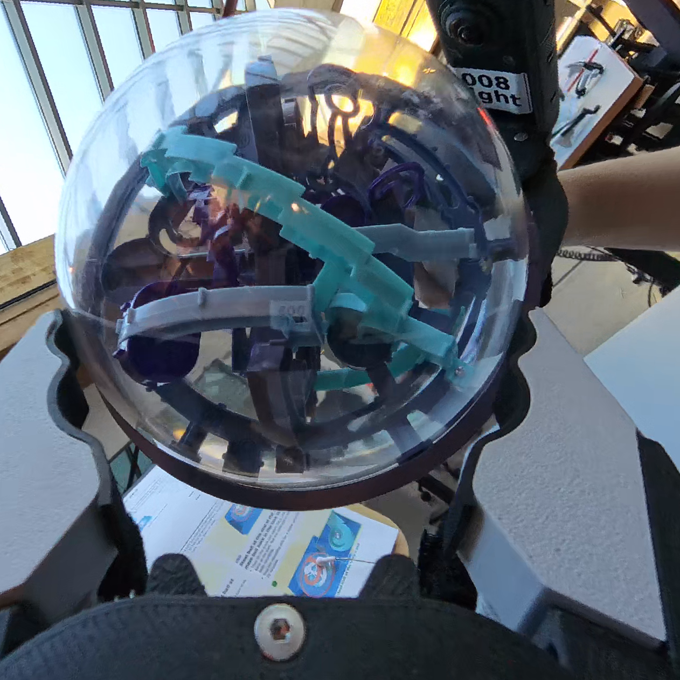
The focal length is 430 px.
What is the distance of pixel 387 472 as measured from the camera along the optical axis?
0.116 m

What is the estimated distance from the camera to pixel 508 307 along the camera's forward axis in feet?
0.393

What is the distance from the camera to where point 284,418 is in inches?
4.32

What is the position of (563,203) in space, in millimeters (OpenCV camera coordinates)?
(100, -62, 210)

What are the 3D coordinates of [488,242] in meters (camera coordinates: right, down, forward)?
(0.037, -0.025, 0.116)

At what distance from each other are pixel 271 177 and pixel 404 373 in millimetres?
58

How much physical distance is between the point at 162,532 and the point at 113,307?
57.1 centimetres

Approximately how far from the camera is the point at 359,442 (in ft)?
0.371

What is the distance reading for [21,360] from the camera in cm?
9.3

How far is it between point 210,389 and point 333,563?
0.527m

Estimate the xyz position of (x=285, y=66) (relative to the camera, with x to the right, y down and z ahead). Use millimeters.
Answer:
(-15, -72, 112)

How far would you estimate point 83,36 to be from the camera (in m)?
4.042

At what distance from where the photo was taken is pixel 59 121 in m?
3.911

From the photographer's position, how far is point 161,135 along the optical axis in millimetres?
106

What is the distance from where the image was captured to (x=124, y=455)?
4244mm

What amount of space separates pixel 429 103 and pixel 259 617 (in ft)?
0.395
